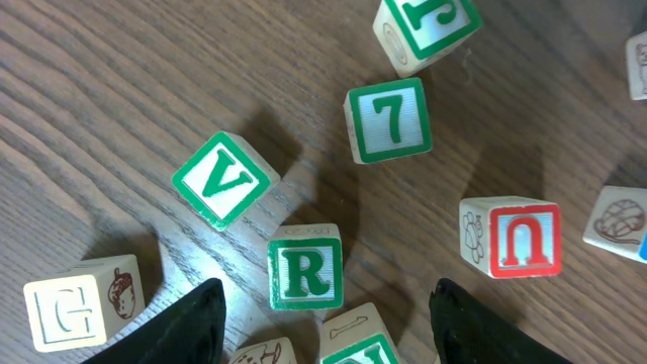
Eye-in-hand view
<question>How far forward, along the gripper's axis, is the block at 225,178 from the tips of the jaws?</question>
<answer>4.8 cm along the approach axis.</answer>
<question>The block at 225,178, relative to the gripper: left side or right side?</question>
<answer>Pretty sure it's left.</answer>
<question>Which one, up or down in the camera frame, makes the tool point straight at the block at 225,178?</question>
<answer>Shift up, then it points at the block at 225,178.</answer>
